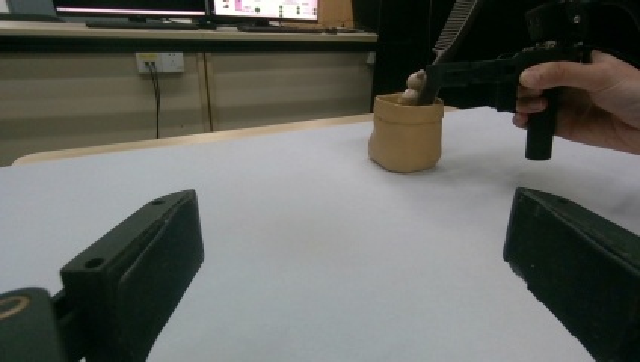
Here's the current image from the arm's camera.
viewer distance to pixel (136, 49): 121.8 cm.
pixel (62, 112) distance from lens: 121.0 cm.
depth reading for pixel (367, 32): 169.1 cm.
pixel (557, 190) behind pixel (178, 320) (depth): 16.8 cm.
line length pixel (62, 112) to pixel (557, 190): 151.3 cm.
distance camera to pixel (423, 255): 24.6 cm.
depth to pixel (82, 46): 114.4 cm.
